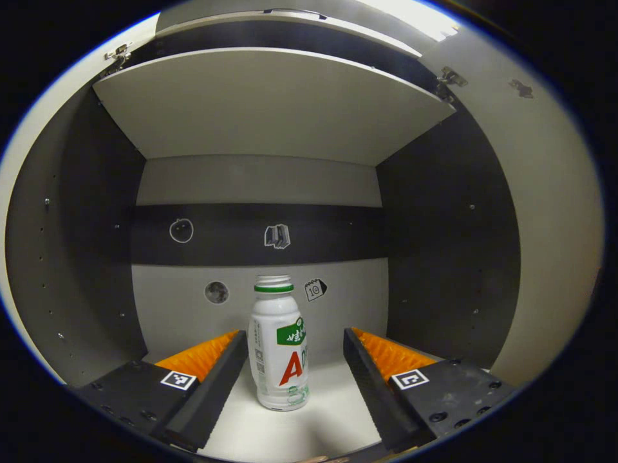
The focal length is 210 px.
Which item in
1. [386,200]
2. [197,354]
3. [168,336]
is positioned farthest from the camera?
[386,200]

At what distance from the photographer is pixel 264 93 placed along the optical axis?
0.20 meters

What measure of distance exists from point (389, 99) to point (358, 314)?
1.376 ft

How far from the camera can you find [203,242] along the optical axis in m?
0.30

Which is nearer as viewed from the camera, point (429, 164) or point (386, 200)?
point (429, 164)

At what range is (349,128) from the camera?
0.958ft

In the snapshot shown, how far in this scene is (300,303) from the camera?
1.097 feet

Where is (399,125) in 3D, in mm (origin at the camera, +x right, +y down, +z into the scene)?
(151, -197, 272)

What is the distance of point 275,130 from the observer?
288 millimetres

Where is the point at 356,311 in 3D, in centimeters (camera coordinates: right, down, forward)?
(9.4, 17.6, 36.5)

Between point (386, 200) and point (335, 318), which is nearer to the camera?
point (335, 318)

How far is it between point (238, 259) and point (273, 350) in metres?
0.19

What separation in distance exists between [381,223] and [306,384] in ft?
1.16

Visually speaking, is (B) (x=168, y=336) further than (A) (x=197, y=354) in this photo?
Yes

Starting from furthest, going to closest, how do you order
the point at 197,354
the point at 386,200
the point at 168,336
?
the point at 386,200 → the point at 168,336 → the point at 197,354

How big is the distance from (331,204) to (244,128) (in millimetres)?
217

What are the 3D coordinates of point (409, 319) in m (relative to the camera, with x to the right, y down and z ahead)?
(0.192, 0.187, 0.323)

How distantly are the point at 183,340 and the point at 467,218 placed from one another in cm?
49.7

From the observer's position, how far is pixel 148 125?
200mm

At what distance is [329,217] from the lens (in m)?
0.37

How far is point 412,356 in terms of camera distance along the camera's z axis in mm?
88

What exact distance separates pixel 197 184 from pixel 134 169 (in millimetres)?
134

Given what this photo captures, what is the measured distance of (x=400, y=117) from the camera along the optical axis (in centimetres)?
25.1
